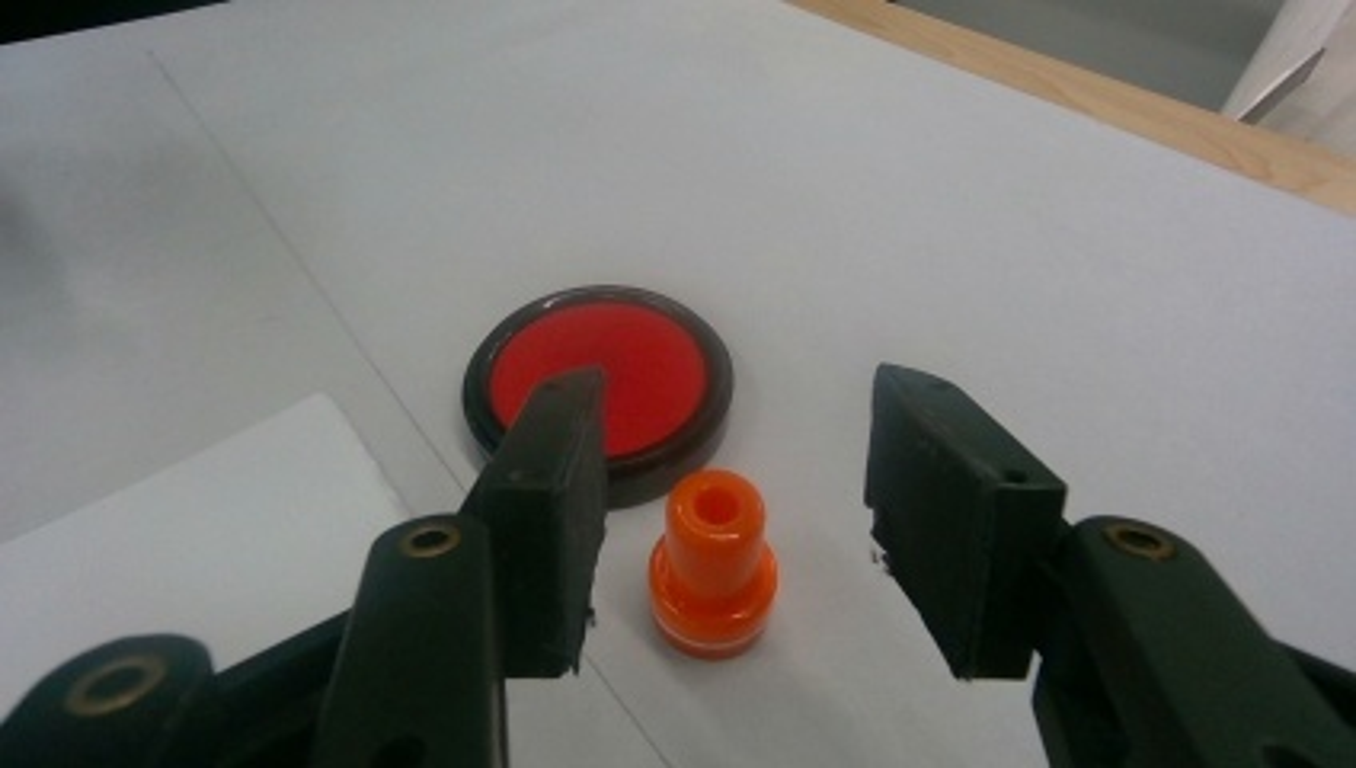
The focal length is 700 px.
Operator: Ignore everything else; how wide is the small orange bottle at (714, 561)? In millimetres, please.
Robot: Approximately 25 mm.
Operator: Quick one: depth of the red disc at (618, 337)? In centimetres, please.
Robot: I'd say 19.0 cm.
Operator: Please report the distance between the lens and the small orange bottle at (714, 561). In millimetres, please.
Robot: I'd estimate 124 mm.
